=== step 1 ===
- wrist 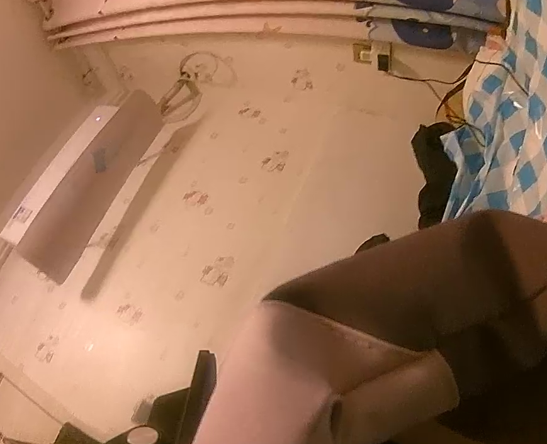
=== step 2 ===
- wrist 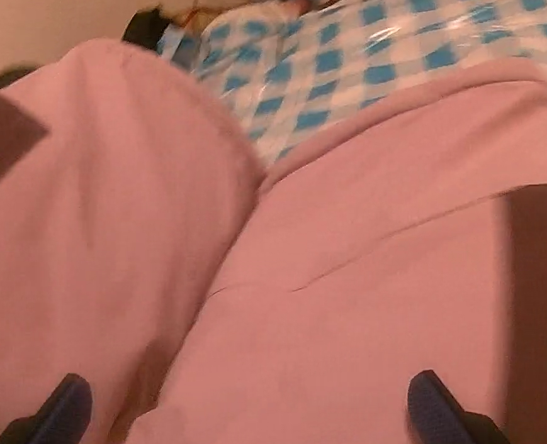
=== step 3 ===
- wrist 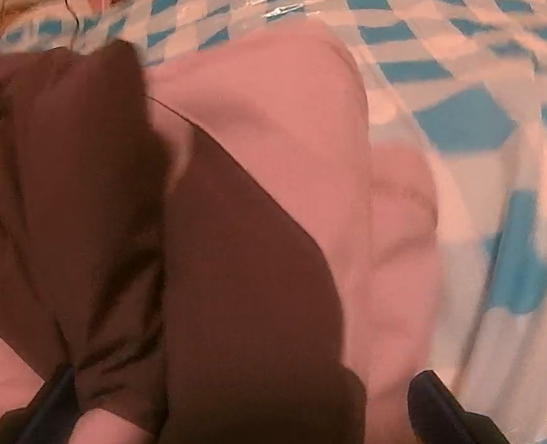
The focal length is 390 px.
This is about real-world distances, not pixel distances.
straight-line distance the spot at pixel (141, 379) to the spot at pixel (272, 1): 0.59 m
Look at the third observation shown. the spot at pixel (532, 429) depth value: 0.08 m
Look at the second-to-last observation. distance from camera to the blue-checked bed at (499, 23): 0.51 m
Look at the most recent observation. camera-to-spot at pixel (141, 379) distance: 0.09 m
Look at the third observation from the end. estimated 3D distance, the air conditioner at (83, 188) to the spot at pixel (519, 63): 1.45 m
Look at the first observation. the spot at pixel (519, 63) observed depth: 0.74 m
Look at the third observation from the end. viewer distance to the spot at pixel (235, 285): 1.23 m
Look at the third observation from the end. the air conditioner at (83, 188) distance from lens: 1.32 m
